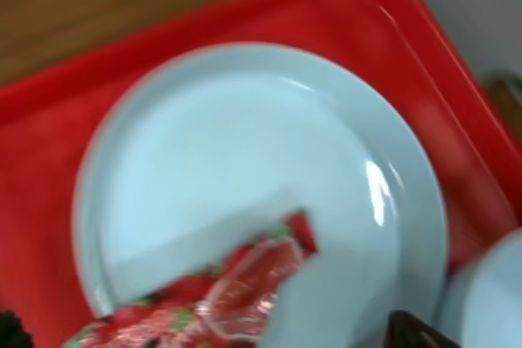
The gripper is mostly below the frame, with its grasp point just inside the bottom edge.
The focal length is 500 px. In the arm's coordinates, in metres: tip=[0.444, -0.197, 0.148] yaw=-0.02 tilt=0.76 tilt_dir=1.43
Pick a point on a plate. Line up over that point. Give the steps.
Plate: pixel (236, 160)
Going straight down, the gripper lands at: (169, 320)
Offset right in the image: about 0.034 m
Offset up in the image: about 0.083 m
Image right, in the arm's axes = (cos(yaw), sin(yaw)) = (cos(-0.02), sin(-0.02)) = (1.000, -0.020)
Image up, in the arm's axes = (-sin(yaw), cos(yaw)) = (0.020, 1.000)
Move = offset right * image right + offset up * image up = 0.034 * (1.000, -0.020) + 0.083 * (0.020, 1.000) = (0.036, 0.082) m
Goal = tip + move = (0.444, -0.197) + (0.036, 0.082) = (0.480, -0.115) m
Distance to move = sqrt(0.036^2 + 0.082^2) = 0.090 m
Lined up before moving (within 0.02 m)? 0.090 >= 0.02, so no
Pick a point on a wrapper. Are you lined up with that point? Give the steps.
Wrapper: pixel (192, 319)
Going straight down, the gripper lands at: (169, 320)
Offset right in the image: about 0.010 m
Offset up in the image: about 0.001 m
Image right, in the arm's axes = (cos(yaw), sin(yaw)) = (cos(-0.02), sin(-0.02)) = (1.000, -0.020)
Image up, in the arm's axes = (-sin(yaw), cos(yaw)) = (0.020, 1.000)
Move = offset right * image right + offset up * image up = 0.010 * (1.000, -0.020) + 0.001 * (0.020, 1.000) = (0.010, 0.001) m
Goal = tip + move = (0.444, -0.197) + (0.010, 0.001) = (0.454, -0.196) m
Distance to move = sqrt(0.010^2 + 0.001^2) = 0.010 m
Lined up (within 0.02 m)? 0.010 < 0.02, so yes
